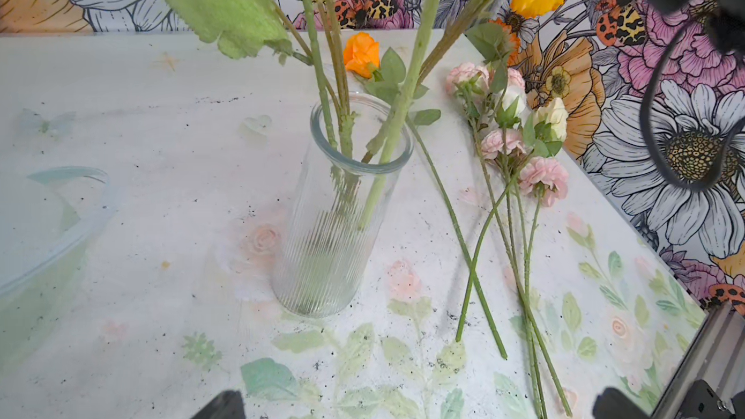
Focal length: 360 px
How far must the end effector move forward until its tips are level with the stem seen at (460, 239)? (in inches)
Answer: ~13.6 in
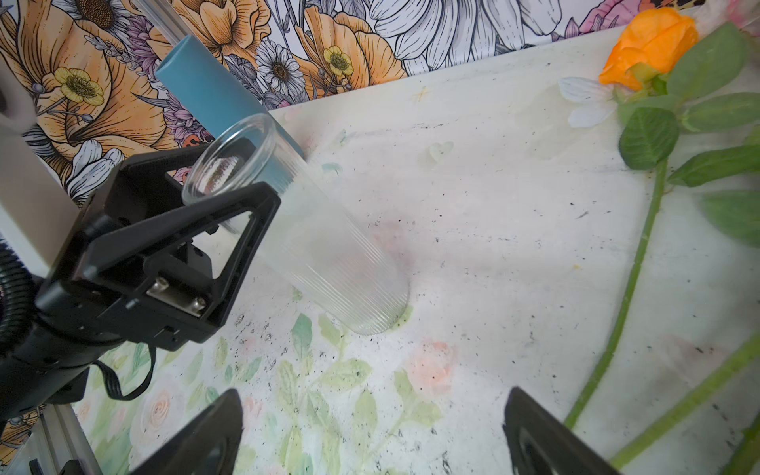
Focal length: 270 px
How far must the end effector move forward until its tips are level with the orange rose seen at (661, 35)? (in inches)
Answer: ~9.2 in
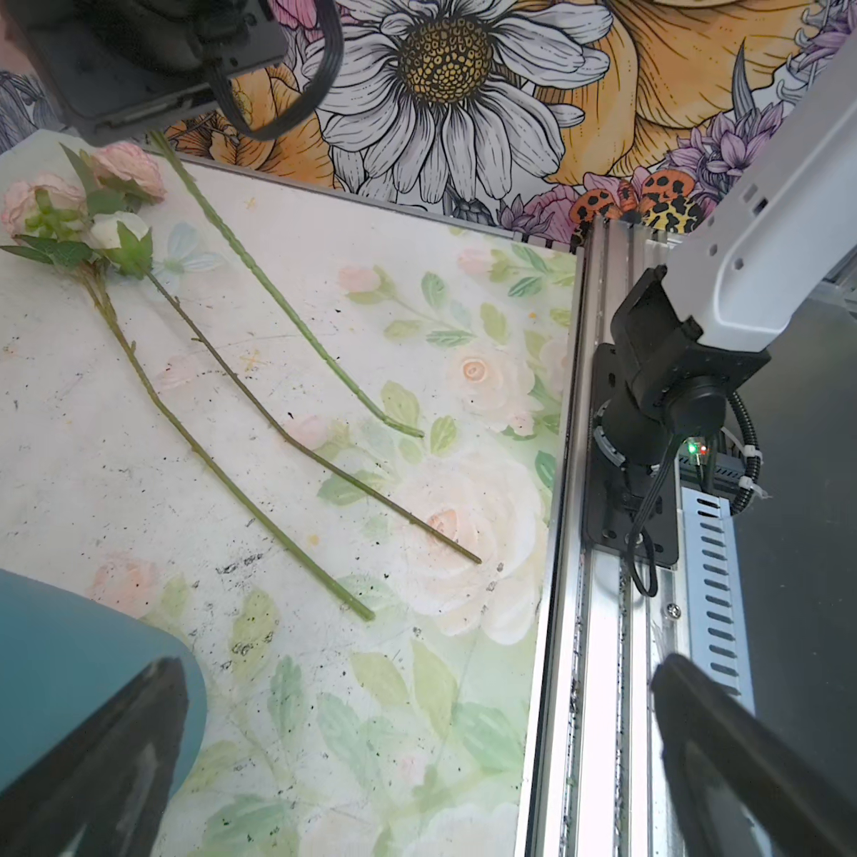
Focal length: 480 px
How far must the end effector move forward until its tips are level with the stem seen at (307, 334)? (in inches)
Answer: ~15.1 in
